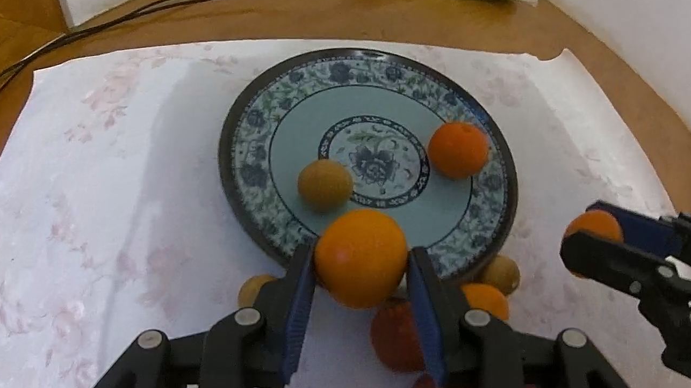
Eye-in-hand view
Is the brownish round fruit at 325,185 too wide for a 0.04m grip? no
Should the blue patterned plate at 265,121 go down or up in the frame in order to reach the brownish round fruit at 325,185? down
